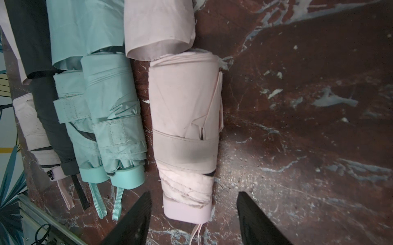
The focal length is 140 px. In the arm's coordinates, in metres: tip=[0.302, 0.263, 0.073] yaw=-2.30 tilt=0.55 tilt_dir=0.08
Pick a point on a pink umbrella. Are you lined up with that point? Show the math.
Pink umbrella: pixel (185, 116)
Where the gripper would land: (209, 175)
Offset right in the picture ≈ -0.018 m
Offset up in the picture ≈ 0.051 m
Picture right, in the arm's axes = (cos(yaw), sin(yaw)) = (cos(-2.30), sin(-2.30)) = (-0.666, -0.746)
Picture up, in the arm's axes = (-sin(yaw), cos(yaw)) = (0.746, -0.666)
Move = offset right × picture right + offset up × picture up = -0.018 × (-0.666, -0.746) + 0.051 × (0.746, -0.666) = (0.050, -0.021) m
New position = tip + move = (0.302, 0.263) + (0.050, -0.021) = (0.352, 0.242) m
Distance to move = √(0.050² + (-0.021)²) = 0.054 m
Lined up (within 0.02 m)? 0.054 ≥ 0.02, so no
